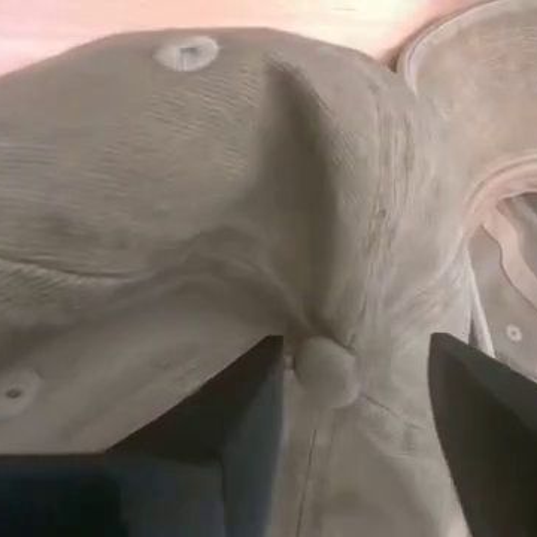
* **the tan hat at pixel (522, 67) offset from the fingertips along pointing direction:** 14.9 cm
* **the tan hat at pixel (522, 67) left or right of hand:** right
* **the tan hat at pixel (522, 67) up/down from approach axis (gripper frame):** 6.6 cm up
